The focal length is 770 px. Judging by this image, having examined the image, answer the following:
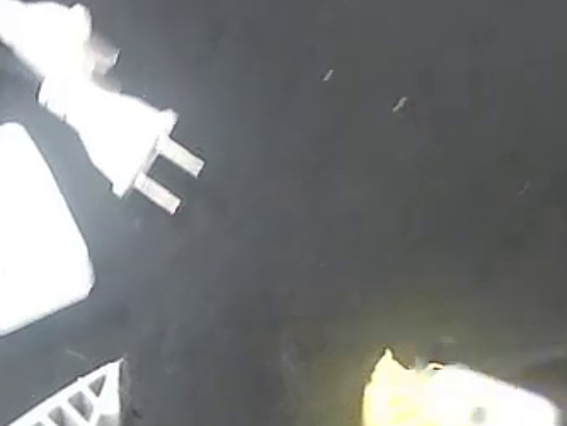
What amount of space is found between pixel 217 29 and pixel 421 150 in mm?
76

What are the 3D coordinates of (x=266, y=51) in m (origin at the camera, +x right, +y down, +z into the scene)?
(-0.006, -0.051, 0.254)

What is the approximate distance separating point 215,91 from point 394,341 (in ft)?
0.310

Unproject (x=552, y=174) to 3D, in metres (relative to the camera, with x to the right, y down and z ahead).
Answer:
(0.083, -0.011, 0.253)

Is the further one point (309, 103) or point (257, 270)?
point (309, 103)

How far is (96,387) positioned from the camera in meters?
0.116

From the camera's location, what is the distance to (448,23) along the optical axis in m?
0.270

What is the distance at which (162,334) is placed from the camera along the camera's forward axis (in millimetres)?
213

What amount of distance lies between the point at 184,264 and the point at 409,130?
0.084m

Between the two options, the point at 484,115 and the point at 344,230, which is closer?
the point at 344,230

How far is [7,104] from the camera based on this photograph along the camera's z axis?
0.760 feet

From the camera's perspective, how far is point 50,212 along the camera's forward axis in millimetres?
199

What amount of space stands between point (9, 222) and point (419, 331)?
0.119 metres

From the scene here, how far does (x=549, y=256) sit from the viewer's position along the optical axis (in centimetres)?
24.2

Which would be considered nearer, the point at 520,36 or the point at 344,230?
the point at 344,230

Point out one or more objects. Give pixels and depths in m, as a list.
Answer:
- loose white plug (121, 133): 0.217 m

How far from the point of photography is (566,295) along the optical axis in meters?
0.238

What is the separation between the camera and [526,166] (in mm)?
253
